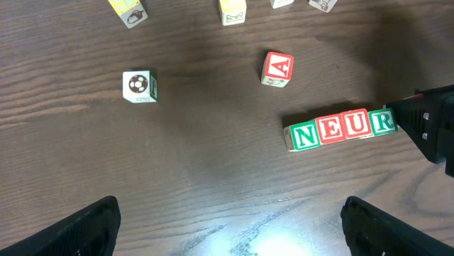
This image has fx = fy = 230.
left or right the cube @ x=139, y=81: Left
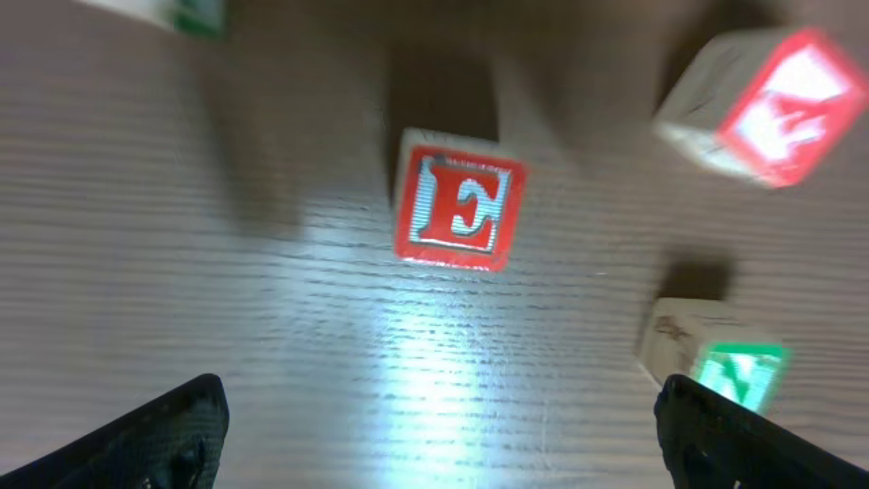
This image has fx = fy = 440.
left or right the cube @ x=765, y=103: Right
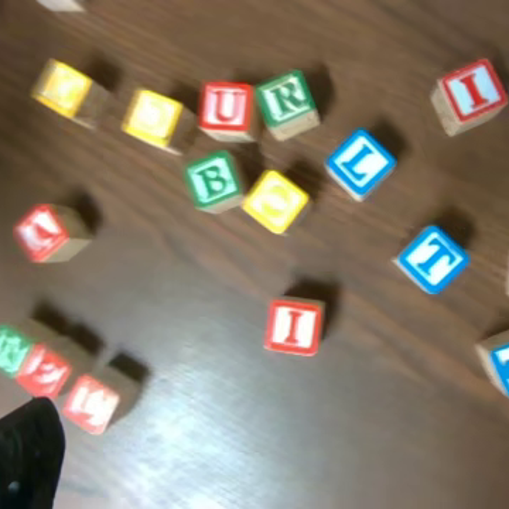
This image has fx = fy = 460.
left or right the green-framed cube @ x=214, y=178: Left
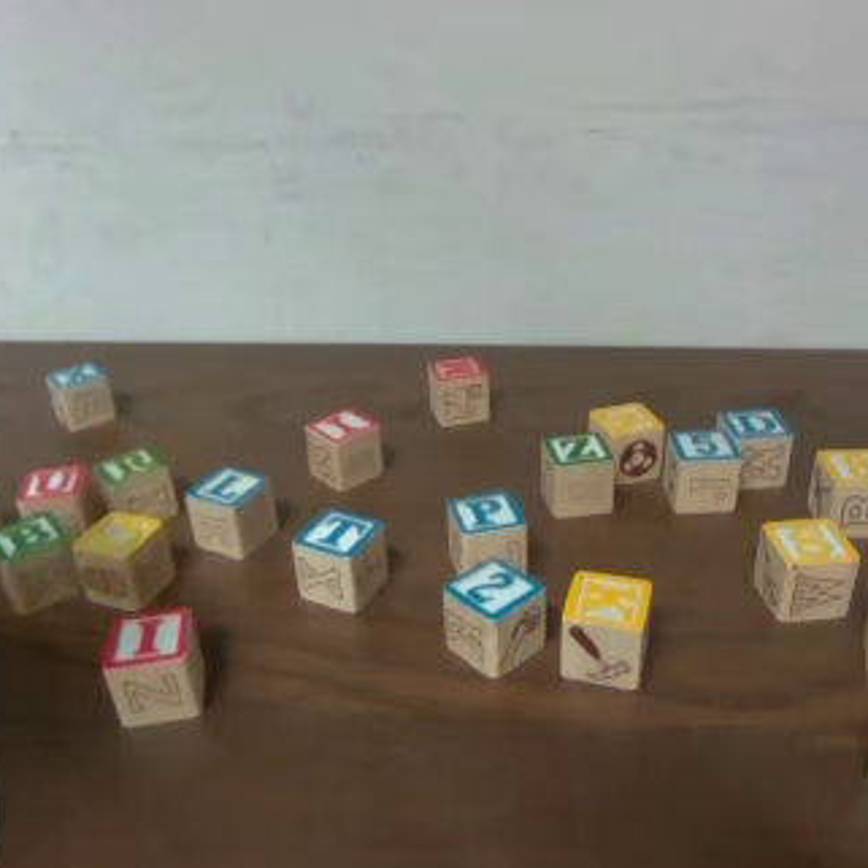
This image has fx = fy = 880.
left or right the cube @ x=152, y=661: Left
